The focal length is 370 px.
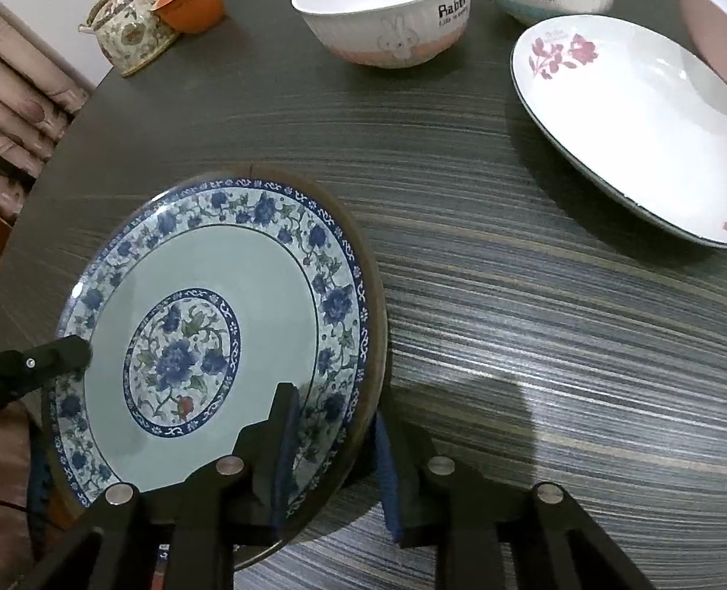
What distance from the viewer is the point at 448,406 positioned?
0.139 m

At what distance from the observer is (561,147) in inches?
5.00

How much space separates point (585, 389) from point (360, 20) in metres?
0.202

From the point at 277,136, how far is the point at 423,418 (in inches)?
7.34

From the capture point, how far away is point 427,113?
19.0 cm

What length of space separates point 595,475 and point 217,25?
525 millimetres

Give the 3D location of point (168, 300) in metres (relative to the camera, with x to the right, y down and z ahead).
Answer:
(-0.100, 0.003, 0.172)

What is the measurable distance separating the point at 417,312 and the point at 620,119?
0.161 meters

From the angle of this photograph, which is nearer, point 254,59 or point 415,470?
point 415,470

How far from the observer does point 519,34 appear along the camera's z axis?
0.196 metres

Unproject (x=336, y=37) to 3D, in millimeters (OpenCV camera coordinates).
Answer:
(-12, -146, 173)

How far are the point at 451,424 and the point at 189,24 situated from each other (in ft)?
1.570

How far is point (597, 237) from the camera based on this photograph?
0.142 meters

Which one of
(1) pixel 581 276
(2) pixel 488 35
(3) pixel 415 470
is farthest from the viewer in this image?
(2) pixel 488 35

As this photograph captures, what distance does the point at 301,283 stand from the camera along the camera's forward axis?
14.7 centimetres

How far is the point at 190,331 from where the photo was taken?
16.4 cm

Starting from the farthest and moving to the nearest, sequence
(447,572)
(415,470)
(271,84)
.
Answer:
(271,84)
(415,470)
(447,572)

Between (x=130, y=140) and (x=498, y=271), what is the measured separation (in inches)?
13.53

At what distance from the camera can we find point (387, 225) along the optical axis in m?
0.173

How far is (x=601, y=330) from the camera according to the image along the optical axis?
130mm

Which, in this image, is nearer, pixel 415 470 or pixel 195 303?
pixel 415 470

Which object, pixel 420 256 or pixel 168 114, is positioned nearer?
pixel 420 256

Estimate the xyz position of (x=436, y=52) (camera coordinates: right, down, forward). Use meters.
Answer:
(0.047, -0.145, 0.184)
